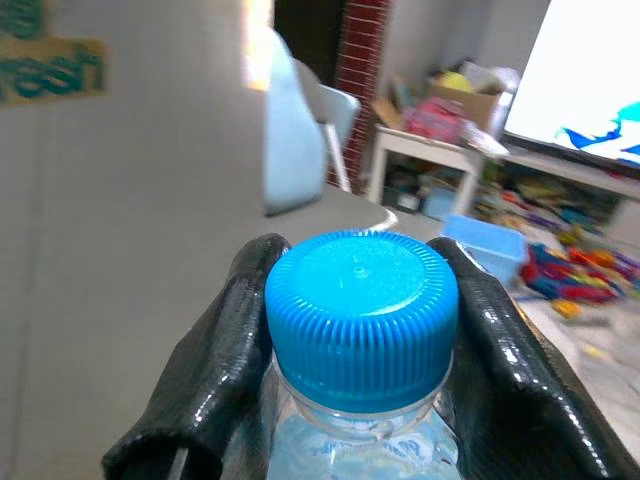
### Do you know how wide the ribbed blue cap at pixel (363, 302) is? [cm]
3.1 cm

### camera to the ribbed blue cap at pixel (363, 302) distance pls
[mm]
62 mm

